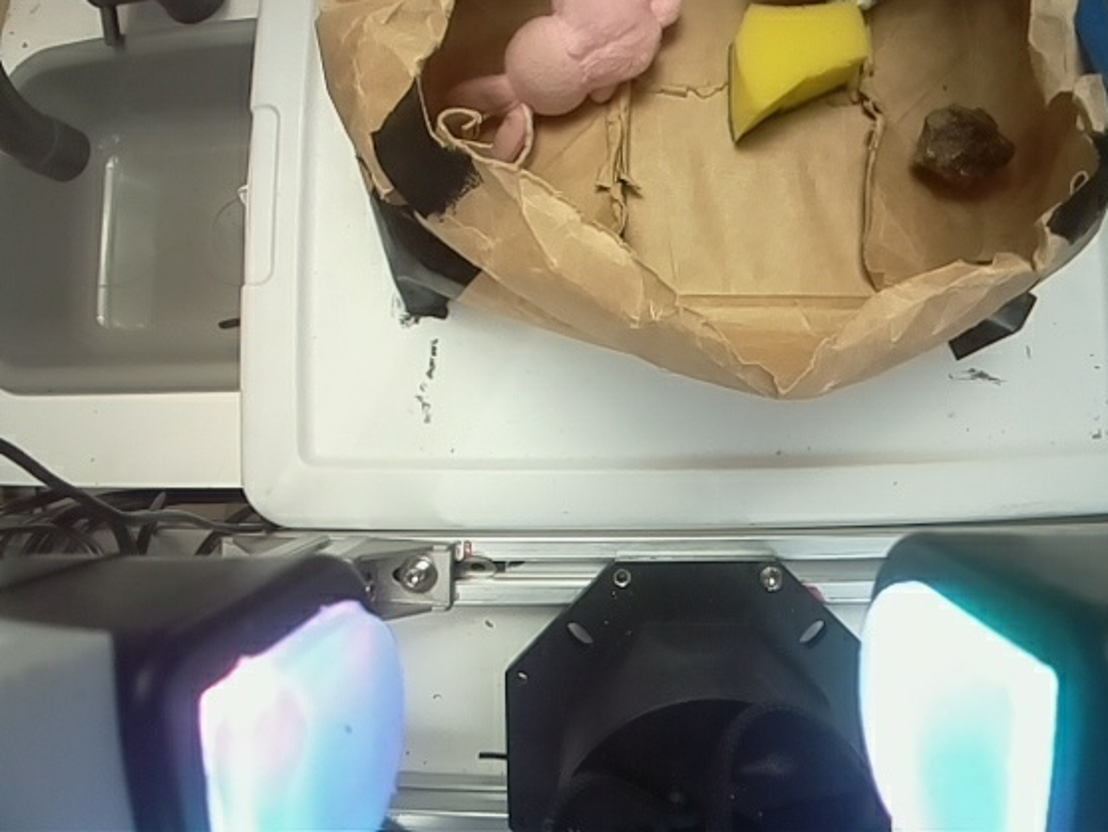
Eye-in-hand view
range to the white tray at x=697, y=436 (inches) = 11
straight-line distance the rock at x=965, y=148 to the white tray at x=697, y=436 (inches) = 6
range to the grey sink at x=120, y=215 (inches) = 15
